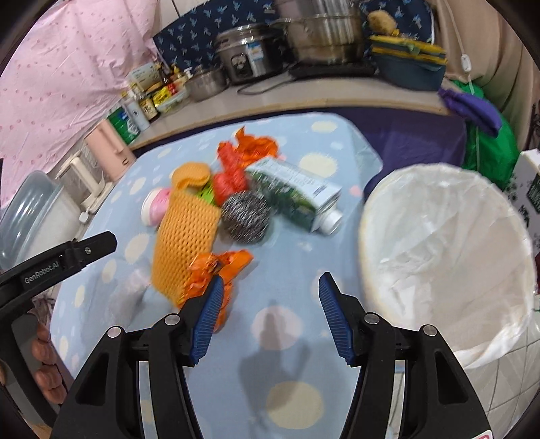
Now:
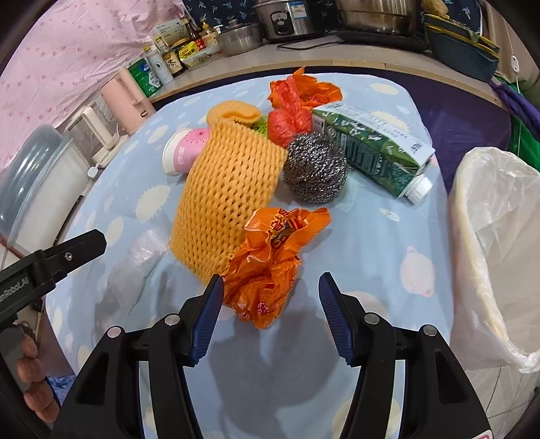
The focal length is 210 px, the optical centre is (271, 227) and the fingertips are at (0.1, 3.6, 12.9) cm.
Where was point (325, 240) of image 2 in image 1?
[254, 270]
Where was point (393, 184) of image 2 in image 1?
[305, 222]
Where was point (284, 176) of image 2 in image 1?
[223, 226]
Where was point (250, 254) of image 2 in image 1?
[192, 283]
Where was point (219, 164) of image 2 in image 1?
[176, 224]
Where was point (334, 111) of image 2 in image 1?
[259, 169]
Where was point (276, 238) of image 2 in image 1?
[213, 272]
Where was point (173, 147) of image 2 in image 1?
[149, 204]
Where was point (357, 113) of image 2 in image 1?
[277, 167]
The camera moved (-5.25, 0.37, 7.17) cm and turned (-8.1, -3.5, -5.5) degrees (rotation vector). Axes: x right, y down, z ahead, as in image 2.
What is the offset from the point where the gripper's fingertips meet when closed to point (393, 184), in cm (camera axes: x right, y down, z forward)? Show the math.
Same point in image 1: (305, 222)
Lens distortion: too large to triangulate
Estimated depth ≈ 15.8 cm
Right of the camera ≈ 10.6 cm
Down from the camera ≈ -3.7 cm
Offset = (right, down, depth) − fingertips = (10.6, -3.7, 15.8) − (0.1, 3.6, 12.9) = (10.5, -7.3, 2.9) cm
Would the fingertips close on that exact spot? no
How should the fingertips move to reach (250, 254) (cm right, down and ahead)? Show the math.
Same point in image 1: (192, 283)
Lens distortion: too large to triangulate
Estimated depth ≈ 12.2 cm
Right of the camera = (x − centre x) × depth ÷ focal length = (250 − 271) × 12.2 ÷ 210 = -1.2 cm
Down from the camera = (y − centre y) × depth ÷ focal length = (254 − 227) × 12.2 ÷ 210 = 1.6 cm
Offset = (right, down, depth) − fingertips = (-1.2, 1.6, 12.2) − (0.1, 3.6, 12.9) = (-1.3, -2.0, -0.7) cm
Would the fingertips close on that exact spot? no
